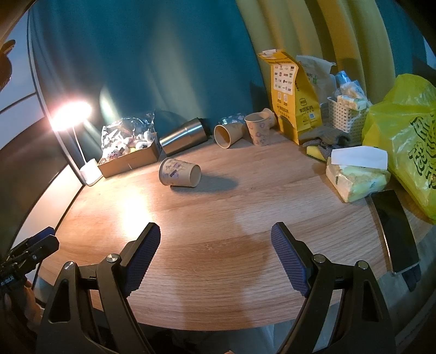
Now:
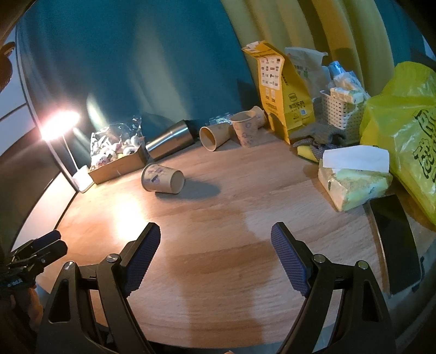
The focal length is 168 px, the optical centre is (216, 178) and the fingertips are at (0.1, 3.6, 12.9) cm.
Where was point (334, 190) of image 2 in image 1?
[341, 183]
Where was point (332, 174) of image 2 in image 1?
[339, 170]
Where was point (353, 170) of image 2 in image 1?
[357, 167]
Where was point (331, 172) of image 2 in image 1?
[338, 168]
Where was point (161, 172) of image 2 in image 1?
[179, 167]
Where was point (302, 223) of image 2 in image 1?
[314, 212]
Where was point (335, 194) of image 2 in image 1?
[342, 187]
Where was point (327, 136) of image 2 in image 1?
[334, 137]
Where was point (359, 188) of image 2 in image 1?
[362, 182]
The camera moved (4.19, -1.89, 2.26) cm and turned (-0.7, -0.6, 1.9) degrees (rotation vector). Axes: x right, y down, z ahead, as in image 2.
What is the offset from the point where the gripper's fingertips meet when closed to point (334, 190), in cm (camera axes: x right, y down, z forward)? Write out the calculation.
In image 1: (341, 183)
Lens distortion: too large to triangulate
Depth ≈ 21.0 cm
Right of the camera ≈ 18.0 cm
Down from the camera ≈ 1.7 cm
Offset = (right, down, depth) − fingertips = (18.0, 1.7, 21.0) − (0.1, 3.6, 12.9) = (17.9, -1.9, 8.1) cm
Between the fingers? no
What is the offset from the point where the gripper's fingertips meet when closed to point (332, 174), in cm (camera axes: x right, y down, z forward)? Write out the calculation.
In image 1: (339, 170)
Lens distortion: too large to triangulate
Depth ≈ 21.3 cm
Right of the camera ≈ 17.8 cm
Down from the camera ≈ -0.6 cm
Offset = (right, down, depth) − fingertips = (17.8, -0.6, 21.3) − (0.1, 3.6, 12.9) = (17.7, -4.2, 8.4) cm
Between the fingers? no
